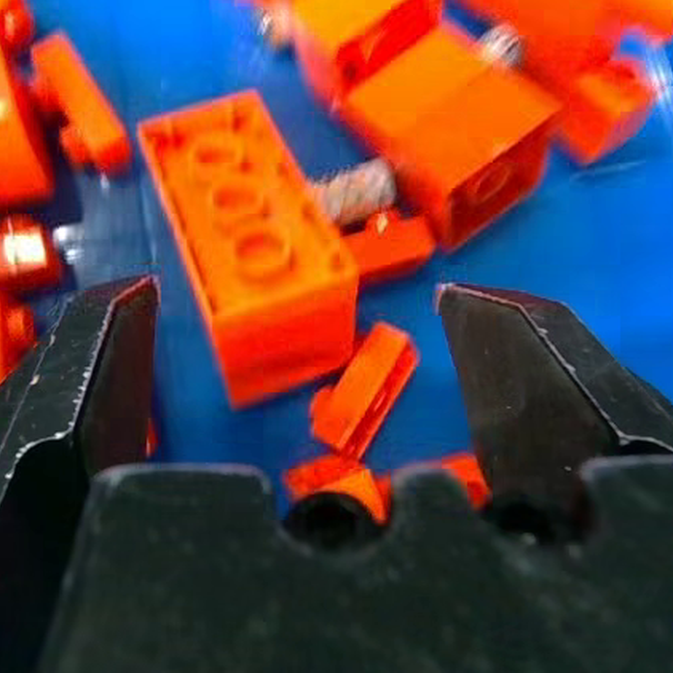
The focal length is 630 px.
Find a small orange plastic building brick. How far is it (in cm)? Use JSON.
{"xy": [271, 273], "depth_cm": 11.9}
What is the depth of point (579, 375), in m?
0.07
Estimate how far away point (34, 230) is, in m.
0.14
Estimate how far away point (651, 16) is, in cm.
12.4
